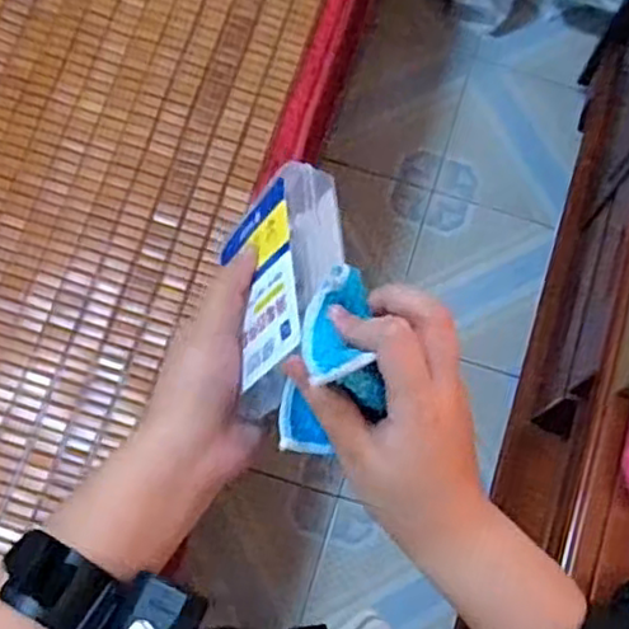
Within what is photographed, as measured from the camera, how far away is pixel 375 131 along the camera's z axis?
1.64 metres

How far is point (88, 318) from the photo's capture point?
0.93 m

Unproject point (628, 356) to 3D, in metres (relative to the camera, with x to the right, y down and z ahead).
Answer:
(0.334, 0.047, 0.859)

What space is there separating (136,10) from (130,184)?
0.24 m

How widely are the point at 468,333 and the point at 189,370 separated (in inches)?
48.05

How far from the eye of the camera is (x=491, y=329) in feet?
5.13

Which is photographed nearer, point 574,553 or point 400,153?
point 574,553

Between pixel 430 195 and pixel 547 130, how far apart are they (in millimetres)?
266

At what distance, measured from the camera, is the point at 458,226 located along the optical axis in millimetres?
1585

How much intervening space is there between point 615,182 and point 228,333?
1.03 m

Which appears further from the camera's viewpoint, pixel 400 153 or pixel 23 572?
pixel 400 153

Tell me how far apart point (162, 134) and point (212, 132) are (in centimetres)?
6.1

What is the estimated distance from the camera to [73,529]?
37.6 centimetres

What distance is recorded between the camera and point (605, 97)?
1.48m

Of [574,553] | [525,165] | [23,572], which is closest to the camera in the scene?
[23,572]

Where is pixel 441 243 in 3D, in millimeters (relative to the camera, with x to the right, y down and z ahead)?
(245, -129, 1584)

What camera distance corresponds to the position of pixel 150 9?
42.54 inches

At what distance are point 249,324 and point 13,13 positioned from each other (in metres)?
0.82

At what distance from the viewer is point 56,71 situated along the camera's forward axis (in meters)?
1.04

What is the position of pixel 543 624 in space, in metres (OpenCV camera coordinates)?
(0.108, 0.146, 0.364)

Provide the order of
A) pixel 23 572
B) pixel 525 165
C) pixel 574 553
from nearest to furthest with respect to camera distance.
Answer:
pixel 23 572 → pixel 574 553 → pixel 525 165

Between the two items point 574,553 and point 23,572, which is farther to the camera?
point 574,553

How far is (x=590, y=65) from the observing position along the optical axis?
1651mm
